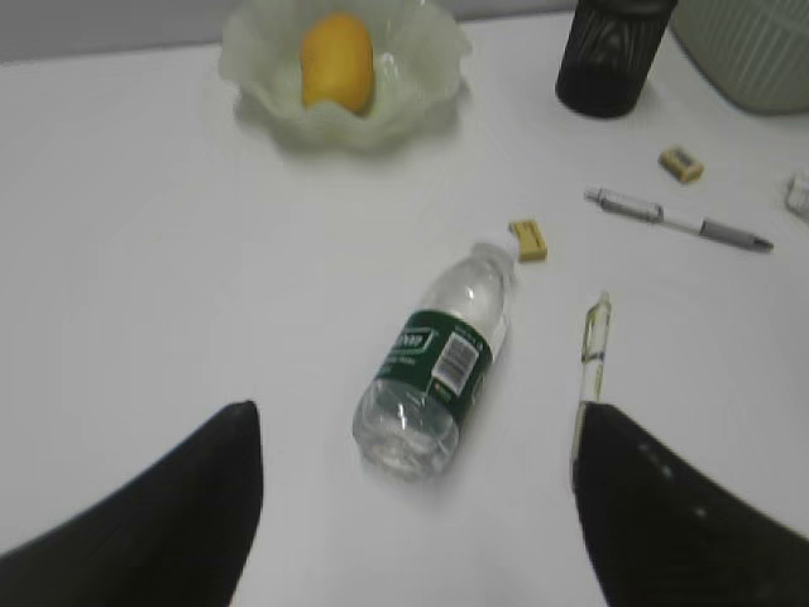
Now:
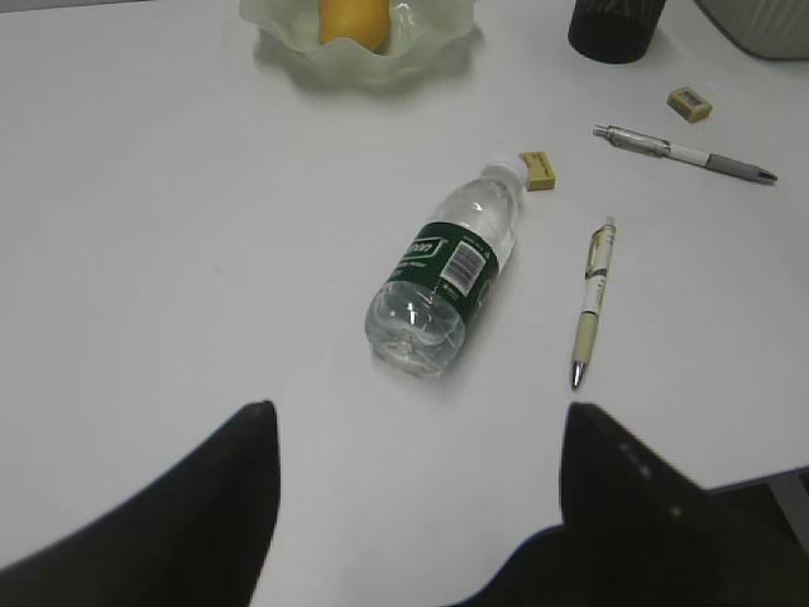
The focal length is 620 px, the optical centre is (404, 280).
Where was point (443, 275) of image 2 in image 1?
[434, 373]
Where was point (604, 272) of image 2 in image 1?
[602, 356]
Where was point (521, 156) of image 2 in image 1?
[511, 226]
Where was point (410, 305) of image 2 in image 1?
[400, 407]
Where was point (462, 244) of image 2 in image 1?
[453, 337]
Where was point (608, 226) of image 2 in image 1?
[603, 304]
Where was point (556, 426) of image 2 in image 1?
[557, 533]
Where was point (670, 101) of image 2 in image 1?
[661, 161]
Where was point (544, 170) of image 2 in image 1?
[535, 240]
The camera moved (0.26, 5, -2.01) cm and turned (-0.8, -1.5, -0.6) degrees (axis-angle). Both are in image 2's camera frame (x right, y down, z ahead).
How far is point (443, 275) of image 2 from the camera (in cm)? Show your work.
In image 1: (434, 373)
Lens distortion: small
With the camera's turn undone = (434, 373) rotated by (0.8, 1.5, 0.6) degrees = (449, 365)
Shift in y = 365 - 275 = 90 px
Pixels from centre = 365 - 280 = 85 px
Depth = (focal length · move down - pixels from centre · move ahead) / shift = (620 · 5 - 85 · (-2.01)) / 90 = (3100 - (-170.85)) / 90 = 3270.85 / 90 = 36.3 cm
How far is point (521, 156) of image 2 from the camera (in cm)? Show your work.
In image 1: (511, 226)
Lens distortion: small
With the camera's turn undone = (511, 226) rotated by (0.8, 1.5, 0.6) degrees = (529, 218)
Shift in y = 218 - 156 = 62 px
Pixels from centre = 218 - 280 = -62 px
Depth = (focal length · move down - pixels from centre · move ahead) / shift = (620 · 5 - (-62) · (-2.01)) / 62 = (3100 - 124.62) / 62 = 2975.38 / 62 = 48.0 cm
